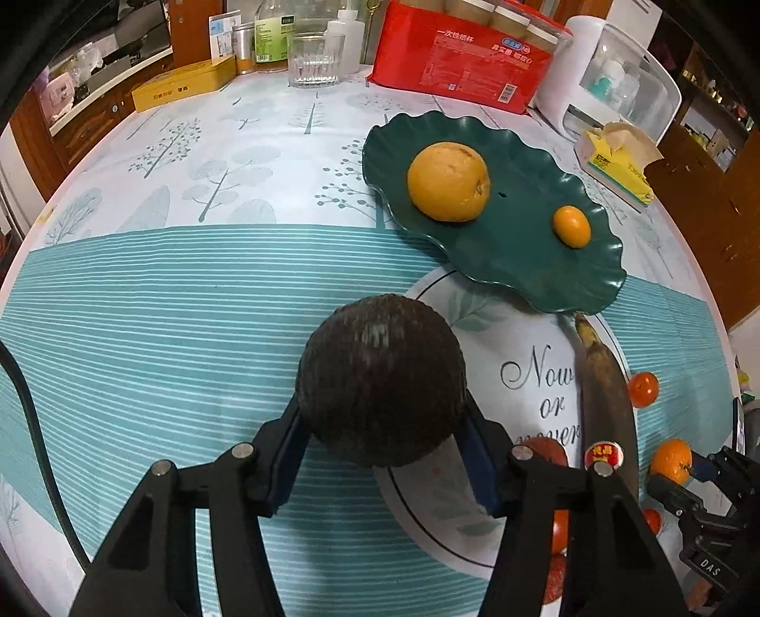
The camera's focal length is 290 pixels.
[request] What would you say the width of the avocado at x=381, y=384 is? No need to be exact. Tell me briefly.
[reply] Width-wise, the avocado at x=381, y=384 comes in at 6 centimeters.
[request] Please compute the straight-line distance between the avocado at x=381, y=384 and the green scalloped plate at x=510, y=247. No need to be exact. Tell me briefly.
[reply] The distance from the avocado at x=381, y=384 to the green scalloped plate at x=510, y=247 is 16 centimeters.
